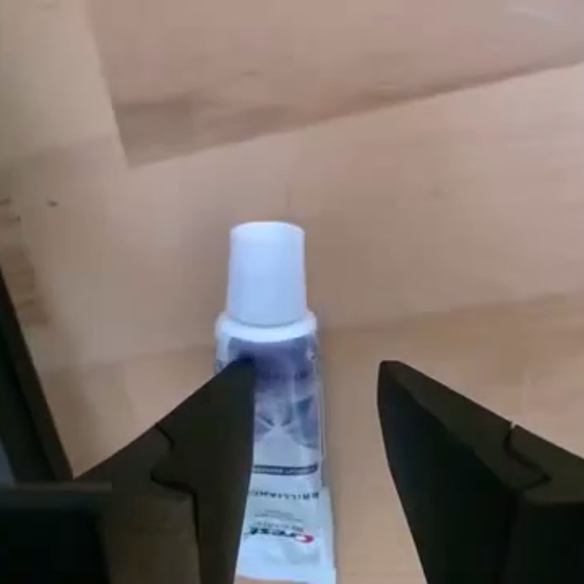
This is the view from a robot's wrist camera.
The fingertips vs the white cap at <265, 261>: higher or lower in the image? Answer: Lower.
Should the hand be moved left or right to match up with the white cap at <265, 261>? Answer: Left.
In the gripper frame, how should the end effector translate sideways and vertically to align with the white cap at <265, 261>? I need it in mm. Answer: Left: 12 mm, up: 22 mm.
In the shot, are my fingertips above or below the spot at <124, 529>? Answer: Above.
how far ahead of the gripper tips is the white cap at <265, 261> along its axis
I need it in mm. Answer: ~17 mm.
